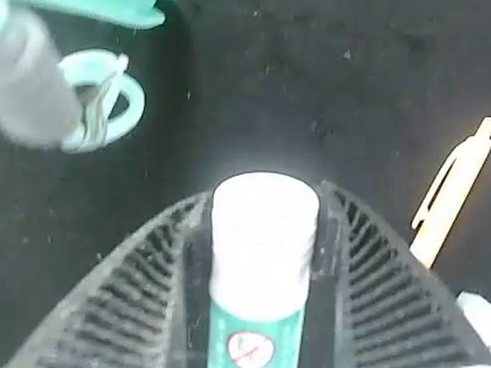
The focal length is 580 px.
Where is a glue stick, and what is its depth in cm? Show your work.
Position in the image: (266, 212)
Edges: (211, 306), (302, 309)
Apparent size = √((302 − 211)² + (309 − 306)²) = 91 px
Real size ≈ 2.0 cm
Depth = focal length × real size / apparent size = 580 × 2.0 / 91 = 12.7 cm
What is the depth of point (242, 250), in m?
0.117
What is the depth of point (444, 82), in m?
0.256
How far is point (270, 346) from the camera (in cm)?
13.0
